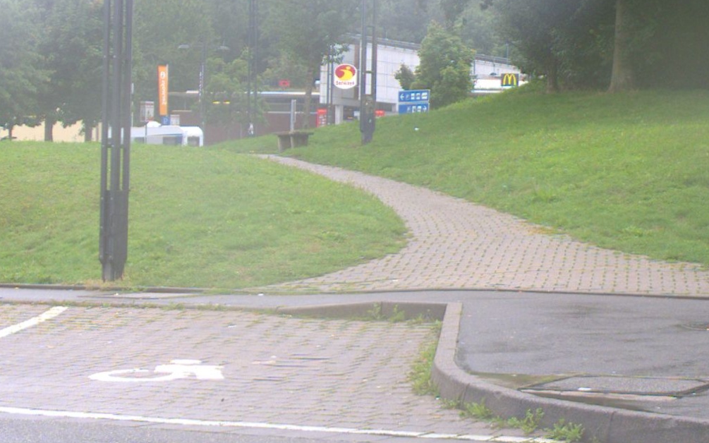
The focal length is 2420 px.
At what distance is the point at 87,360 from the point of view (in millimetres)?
16641

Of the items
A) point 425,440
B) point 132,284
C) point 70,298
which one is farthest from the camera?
point 132,284

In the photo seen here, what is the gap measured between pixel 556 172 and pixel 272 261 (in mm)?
10360

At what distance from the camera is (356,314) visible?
19396 mm

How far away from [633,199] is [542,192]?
3.42 metres

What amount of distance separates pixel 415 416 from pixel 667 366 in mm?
2053

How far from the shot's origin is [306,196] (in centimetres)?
2762

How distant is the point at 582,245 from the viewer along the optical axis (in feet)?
82.1

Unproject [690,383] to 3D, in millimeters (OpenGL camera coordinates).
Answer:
(1893, -905, -13682)

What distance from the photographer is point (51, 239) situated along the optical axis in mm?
26597

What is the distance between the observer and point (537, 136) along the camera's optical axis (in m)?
40.0

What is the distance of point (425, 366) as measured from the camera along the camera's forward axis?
1589 cm

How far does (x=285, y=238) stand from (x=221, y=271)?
1.55 meters

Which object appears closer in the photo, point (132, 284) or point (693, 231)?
point (132, 284)

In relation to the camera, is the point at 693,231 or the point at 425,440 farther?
the point at 693,231

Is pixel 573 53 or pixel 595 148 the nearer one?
pixel 595 148

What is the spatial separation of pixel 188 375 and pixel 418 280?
6.70 meters

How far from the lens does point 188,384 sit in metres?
15.3

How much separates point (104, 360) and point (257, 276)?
6293 millimetres

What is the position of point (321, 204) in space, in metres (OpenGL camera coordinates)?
(-0.37, 0.19, -27.26)

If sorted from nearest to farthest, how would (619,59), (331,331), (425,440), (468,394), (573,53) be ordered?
(425,440), (468,394), (331,331), (619,59), (573,53)

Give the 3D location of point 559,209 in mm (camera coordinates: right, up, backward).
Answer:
(2479, 149, -29278)

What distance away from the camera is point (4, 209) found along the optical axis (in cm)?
2801
